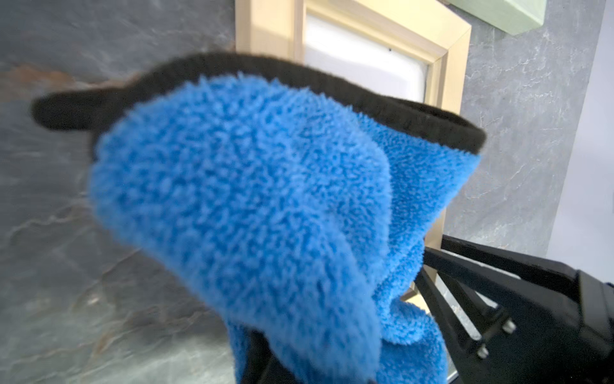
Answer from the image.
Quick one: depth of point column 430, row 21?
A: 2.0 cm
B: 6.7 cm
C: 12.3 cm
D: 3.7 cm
C
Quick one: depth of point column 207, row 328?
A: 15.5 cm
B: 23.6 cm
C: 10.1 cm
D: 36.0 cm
C
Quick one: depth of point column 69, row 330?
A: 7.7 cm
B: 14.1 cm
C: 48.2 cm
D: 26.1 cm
A
